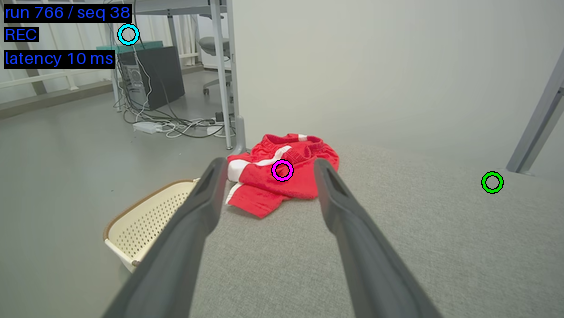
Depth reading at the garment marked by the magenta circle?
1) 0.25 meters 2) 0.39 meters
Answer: 2)
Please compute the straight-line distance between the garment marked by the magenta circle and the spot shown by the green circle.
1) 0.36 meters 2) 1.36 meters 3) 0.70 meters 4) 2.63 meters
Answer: 1)
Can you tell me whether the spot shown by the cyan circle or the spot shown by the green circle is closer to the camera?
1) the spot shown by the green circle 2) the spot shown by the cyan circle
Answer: 1)
